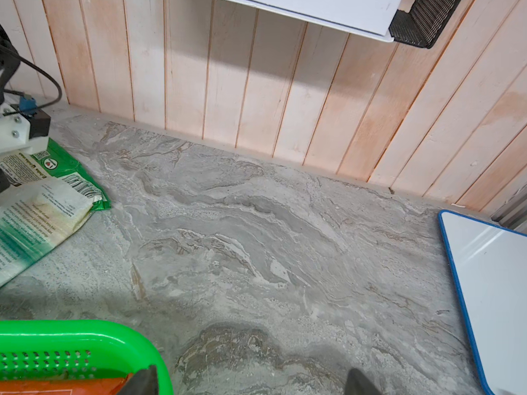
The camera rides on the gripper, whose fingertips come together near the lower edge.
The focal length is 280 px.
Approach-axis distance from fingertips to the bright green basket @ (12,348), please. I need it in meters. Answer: 0.085
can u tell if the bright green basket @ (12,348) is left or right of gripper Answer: left
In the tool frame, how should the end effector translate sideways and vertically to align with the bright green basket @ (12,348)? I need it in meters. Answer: left by 0.178; down by 0.085
